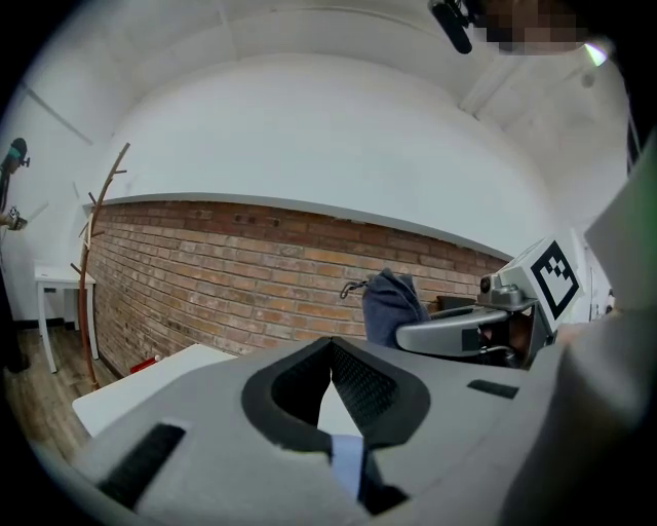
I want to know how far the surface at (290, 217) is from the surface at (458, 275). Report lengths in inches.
Estimated: 37.0 inches.
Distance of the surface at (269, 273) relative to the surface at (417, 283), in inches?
Somewhere around 27.1 inches.
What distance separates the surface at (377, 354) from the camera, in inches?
Looks like 3.2 inches.
